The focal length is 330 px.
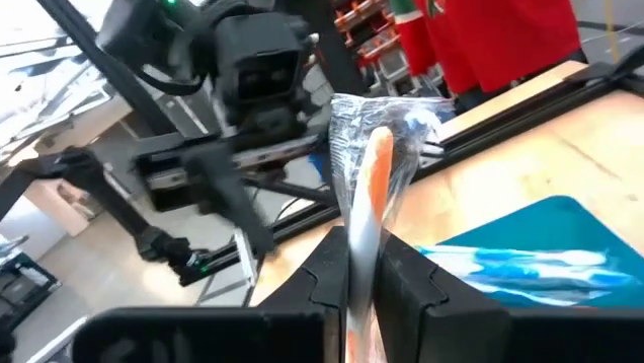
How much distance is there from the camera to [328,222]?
2.323 feet

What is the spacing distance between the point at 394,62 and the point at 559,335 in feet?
7.514

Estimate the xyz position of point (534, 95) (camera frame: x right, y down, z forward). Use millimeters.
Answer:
(401, -162, 620)

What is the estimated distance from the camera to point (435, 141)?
0.698 meters

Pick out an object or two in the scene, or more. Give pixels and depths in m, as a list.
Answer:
- orange-handled toothbrush (365, 216): 0.088 m

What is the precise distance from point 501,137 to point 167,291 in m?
3.164

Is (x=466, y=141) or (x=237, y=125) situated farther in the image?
(x=466, y=141)

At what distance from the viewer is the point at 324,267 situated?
7.5 centimetres

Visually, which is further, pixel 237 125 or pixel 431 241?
pixel 431 241

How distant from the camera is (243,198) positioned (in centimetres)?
19.6

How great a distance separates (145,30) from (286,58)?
0.102 m

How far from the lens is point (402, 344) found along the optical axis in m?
0.070

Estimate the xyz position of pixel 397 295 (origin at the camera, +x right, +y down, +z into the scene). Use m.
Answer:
(0.016, 0.025, 0.071)

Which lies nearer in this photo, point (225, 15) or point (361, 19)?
point (225, 15)

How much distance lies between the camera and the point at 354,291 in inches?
3.44

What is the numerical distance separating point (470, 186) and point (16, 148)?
597.4cm

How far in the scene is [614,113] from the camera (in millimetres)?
495

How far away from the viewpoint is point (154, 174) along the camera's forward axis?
0.699 feet
